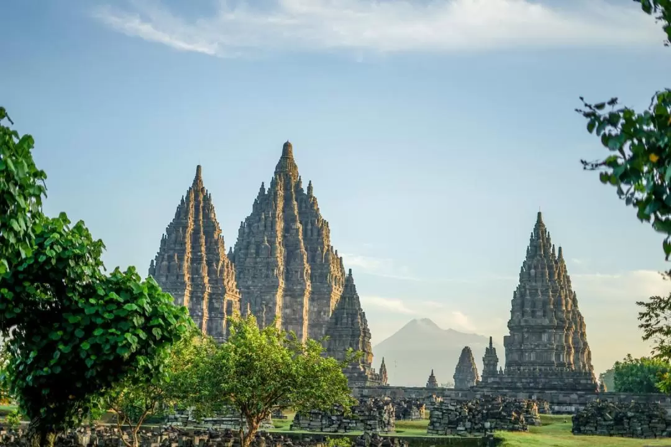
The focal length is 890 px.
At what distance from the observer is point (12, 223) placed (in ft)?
38.7

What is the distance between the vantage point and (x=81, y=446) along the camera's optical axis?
3269 cm

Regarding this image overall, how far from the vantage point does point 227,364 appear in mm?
27969

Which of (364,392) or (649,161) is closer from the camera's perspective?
(649,161)

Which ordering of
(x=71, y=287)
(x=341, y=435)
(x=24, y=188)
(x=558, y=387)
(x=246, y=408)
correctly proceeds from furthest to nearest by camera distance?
(x=558, y=387) → (x=341, y=435) → (x=246, y=408) → (x=71, y=287) → (x=24, y=188)

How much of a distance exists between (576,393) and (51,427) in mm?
53204

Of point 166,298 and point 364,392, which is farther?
point 364,392

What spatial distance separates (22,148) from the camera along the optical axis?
41.4 feet

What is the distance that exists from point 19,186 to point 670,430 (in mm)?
39930

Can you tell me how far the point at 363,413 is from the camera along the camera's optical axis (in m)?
45.8

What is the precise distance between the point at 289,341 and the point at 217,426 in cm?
1846

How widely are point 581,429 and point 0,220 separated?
124 ft

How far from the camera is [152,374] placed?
64.5 feet

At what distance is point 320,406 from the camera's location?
94.3ft

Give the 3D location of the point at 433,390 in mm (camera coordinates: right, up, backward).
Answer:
(7980, -13604, -72875)

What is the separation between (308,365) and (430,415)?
17534 millimetres

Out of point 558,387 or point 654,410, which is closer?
point 654,410

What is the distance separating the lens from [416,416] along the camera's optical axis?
185ft

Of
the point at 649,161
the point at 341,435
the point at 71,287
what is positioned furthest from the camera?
the point at 341,435

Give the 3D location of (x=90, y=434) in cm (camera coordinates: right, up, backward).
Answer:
(-998, -861, -3638)

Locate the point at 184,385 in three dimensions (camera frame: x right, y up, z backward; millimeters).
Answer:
(-4941, -5286, -29188)

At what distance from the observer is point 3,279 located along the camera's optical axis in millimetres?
16797

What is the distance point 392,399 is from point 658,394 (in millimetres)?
19242
